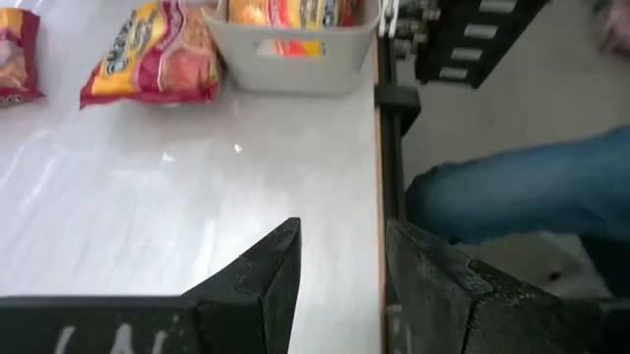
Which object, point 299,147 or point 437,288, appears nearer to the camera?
point 437,288

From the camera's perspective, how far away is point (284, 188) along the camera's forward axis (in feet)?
0.894

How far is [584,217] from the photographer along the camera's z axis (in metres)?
0.499

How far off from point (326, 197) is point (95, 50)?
286mm

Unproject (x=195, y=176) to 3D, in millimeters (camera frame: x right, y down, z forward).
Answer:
(-105, -3, 274)

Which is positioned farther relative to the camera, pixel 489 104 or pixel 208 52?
pixel 489 104

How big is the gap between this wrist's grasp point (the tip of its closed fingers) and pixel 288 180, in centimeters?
17.1

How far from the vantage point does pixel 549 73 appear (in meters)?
1.423

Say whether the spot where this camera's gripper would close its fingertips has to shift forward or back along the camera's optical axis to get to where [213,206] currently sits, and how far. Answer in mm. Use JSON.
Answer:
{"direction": "forward", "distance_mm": 154}

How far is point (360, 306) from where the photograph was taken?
0.232m

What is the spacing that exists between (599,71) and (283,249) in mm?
1953

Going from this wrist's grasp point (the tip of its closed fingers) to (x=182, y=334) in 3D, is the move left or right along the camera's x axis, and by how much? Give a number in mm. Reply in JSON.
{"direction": "left", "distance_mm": 25}

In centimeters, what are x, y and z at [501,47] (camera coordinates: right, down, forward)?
(27.6, -19.8, 47.2)

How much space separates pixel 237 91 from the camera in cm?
31.4

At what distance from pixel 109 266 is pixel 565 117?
1649 millimetres

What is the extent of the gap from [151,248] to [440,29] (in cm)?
46.8

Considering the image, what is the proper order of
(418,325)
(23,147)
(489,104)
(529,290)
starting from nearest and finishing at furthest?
(529,290), (418,325), (23,147), (489,104)

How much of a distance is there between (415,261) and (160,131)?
27.6 cm

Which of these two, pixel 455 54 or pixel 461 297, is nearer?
pixel 461 297

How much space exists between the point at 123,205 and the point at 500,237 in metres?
0.560

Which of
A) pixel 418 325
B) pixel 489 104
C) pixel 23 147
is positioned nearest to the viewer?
pixel 418 325

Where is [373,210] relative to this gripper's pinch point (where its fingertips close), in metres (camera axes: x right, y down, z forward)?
(0.037, 0.007, 0.154)

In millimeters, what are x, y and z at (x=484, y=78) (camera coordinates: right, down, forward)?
(281, -171, 531)

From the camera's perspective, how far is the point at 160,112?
300mm

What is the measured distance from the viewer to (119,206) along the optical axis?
25.9 centimetres

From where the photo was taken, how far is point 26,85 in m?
0.279

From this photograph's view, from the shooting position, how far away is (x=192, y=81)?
0.839 ft
